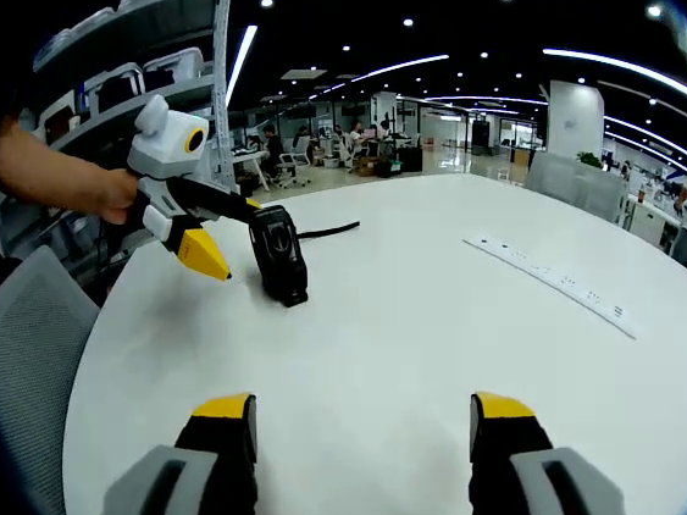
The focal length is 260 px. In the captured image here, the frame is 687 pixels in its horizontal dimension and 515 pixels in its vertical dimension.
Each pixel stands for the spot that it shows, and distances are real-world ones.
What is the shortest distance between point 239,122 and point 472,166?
213.21 inches

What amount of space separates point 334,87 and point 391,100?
1393 millimetres

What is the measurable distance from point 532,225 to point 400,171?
4.719 metres

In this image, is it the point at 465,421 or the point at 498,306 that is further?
the point at 498,306

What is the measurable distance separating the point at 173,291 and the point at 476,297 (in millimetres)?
378

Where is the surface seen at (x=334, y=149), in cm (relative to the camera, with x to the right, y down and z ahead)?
(-22.8, -248.4, 558.5)

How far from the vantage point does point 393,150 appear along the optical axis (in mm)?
4755

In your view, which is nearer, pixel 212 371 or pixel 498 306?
pixel 212 371

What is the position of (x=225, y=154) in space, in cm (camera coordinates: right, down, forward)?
(-48.6, -42.4, 91.9)

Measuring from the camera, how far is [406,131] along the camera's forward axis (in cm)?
546.4

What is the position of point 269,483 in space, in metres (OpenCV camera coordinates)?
(-0.047, 0.129, 0.102)

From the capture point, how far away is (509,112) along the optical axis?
15.246ft

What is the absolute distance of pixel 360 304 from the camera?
0.249 meters

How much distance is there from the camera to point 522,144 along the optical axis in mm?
4514

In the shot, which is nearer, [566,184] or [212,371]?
[212,371]

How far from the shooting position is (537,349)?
166 mm

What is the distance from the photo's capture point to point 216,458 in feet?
0.248

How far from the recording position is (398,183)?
0.739 metres

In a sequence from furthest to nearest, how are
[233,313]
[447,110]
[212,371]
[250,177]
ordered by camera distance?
[447,110] > [250,177] > [233,313] > [212,371]

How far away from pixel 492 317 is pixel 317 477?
0.201 meters

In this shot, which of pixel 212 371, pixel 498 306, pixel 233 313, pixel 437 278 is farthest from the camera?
pixel 437 278

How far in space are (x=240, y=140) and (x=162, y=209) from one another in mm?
6250

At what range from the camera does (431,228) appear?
1.349ft
